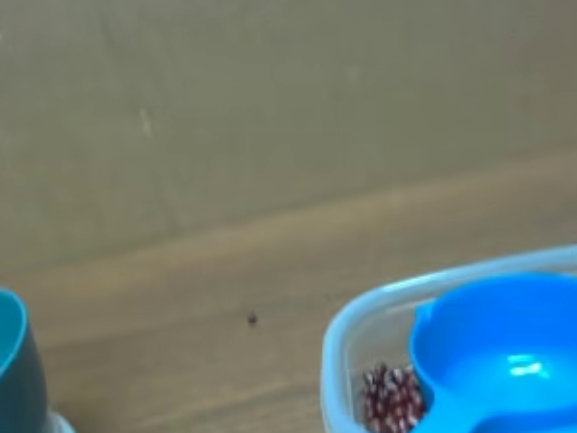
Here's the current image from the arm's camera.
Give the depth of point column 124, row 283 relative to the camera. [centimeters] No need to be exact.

Point column 124, row 283 sits about 55 centimeters away.

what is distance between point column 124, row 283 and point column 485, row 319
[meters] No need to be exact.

They're about 0.36 meters apart.

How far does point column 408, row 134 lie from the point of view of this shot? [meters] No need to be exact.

Its depth is about 0.57 meters.

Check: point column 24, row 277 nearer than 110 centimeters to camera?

Yes.

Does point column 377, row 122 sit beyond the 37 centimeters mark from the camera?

Yes.

